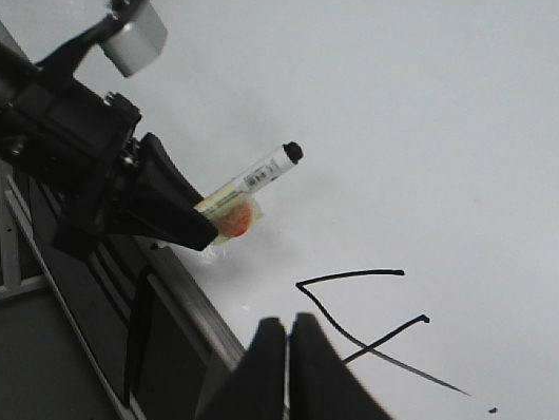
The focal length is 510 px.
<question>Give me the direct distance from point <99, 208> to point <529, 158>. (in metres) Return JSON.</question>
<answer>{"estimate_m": 0.291}</answer>
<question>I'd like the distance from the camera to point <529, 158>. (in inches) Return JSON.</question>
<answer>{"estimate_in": 14.5}</answer>
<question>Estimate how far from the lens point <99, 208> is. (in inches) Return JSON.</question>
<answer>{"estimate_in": 10.8}</answer>
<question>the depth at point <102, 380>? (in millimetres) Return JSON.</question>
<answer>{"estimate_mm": 815}</answer>
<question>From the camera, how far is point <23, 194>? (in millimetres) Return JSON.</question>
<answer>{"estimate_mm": 969}</answer>
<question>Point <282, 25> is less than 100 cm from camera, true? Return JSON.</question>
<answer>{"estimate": true}</answer>
